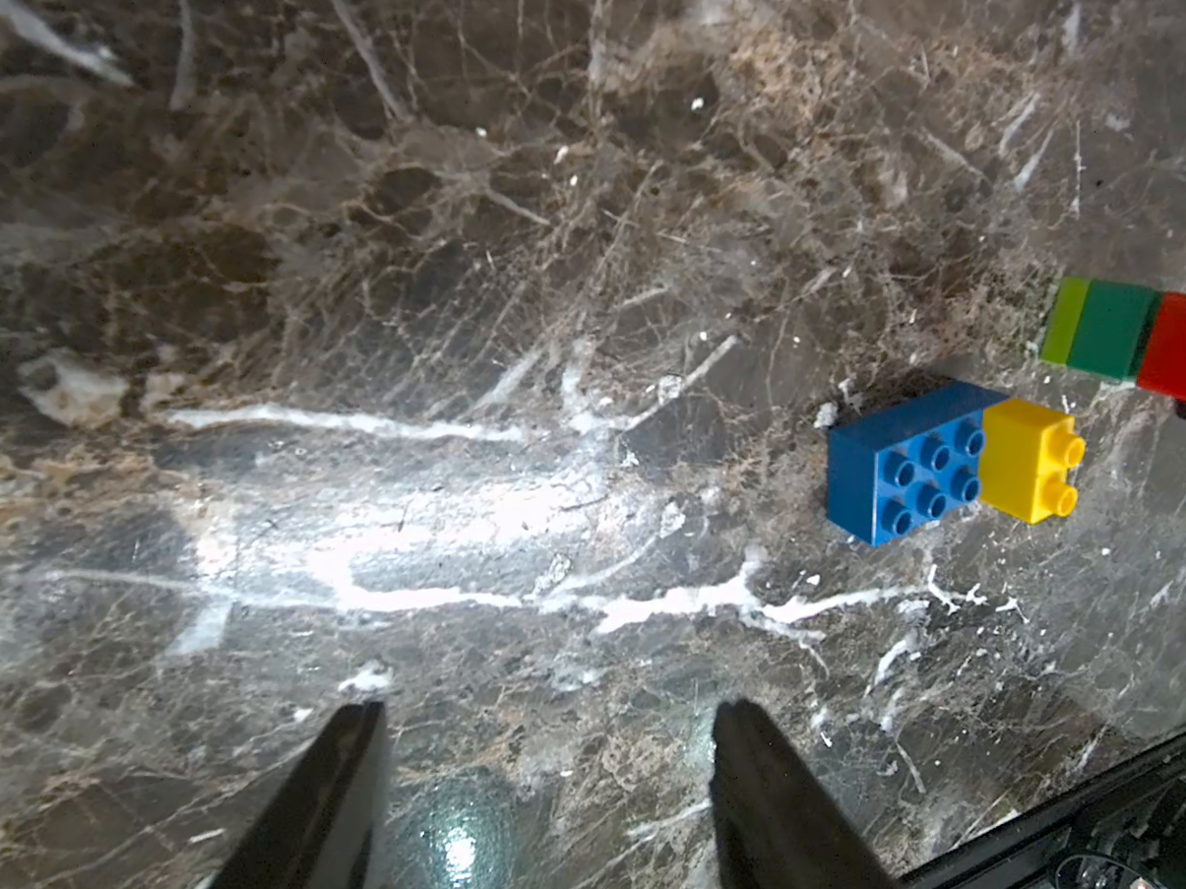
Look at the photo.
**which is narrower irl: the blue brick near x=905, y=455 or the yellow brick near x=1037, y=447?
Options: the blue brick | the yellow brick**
the yellow brick

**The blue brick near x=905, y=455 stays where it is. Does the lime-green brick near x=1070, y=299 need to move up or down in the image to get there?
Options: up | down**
down

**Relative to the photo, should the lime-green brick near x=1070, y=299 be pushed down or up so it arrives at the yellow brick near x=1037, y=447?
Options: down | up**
down

